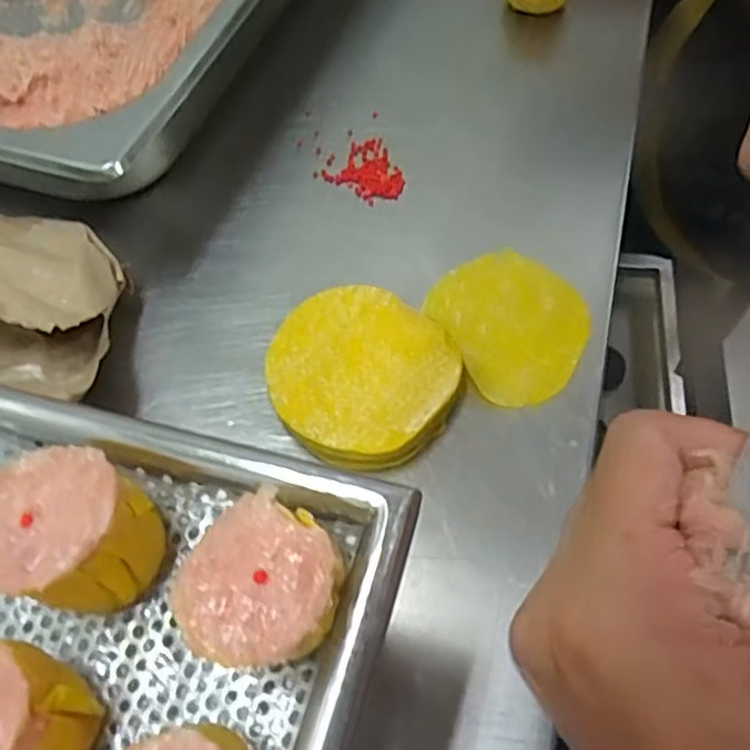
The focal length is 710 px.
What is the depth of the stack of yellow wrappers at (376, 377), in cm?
29.1
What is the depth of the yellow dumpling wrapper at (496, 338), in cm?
31.1
